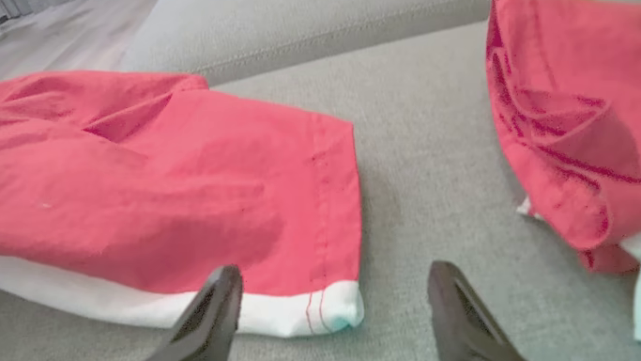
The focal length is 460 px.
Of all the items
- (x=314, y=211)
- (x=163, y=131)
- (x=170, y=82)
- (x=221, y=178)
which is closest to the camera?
(x=314, y=211)

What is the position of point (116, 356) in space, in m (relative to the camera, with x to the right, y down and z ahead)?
(-0.073, 0.063, 0.160)

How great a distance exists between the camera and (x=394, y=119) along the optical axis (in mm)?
248

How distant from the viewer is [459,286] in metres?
0.096

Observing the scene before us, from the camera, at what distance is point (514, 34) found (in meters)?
0.194

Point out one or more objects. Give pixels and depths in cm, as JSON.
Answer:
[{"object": "garment", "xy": [104, 175], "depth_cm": 19.6}]

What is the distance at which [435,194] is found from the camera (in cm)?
19.2

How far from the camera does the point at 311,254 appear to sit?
0.166m

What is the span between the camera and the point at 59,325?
0.178 meters

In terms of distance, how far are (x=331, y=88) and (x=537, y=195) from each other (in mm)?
176

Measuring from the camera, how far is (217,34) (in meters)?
0.588

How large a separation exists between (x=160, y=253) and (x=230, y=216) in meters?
0.029

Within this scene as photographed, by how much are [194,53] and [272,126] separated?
0.401 m

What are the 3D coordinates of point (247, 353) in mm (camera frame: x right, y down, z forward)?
(-25, 57, 149)

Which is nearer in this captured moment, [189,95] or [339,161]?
[339,161]

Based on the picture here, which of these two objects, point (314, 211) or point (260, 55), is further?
point (260, 55)

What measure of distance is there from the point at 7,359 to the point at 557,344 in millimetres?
196

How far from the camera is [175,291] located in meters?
0.172
